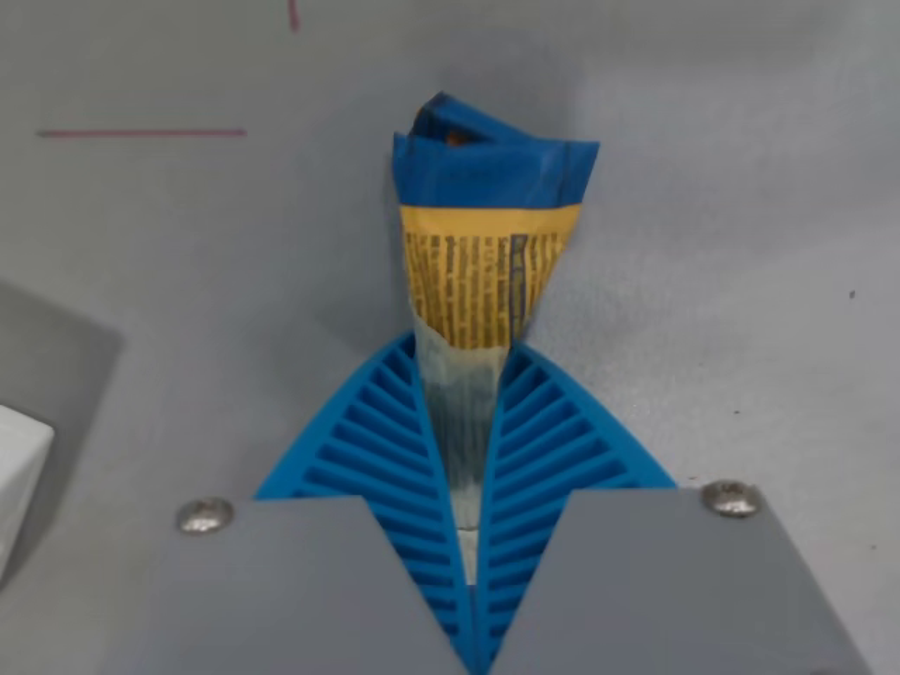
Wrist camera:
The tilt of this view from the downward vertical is 23°.
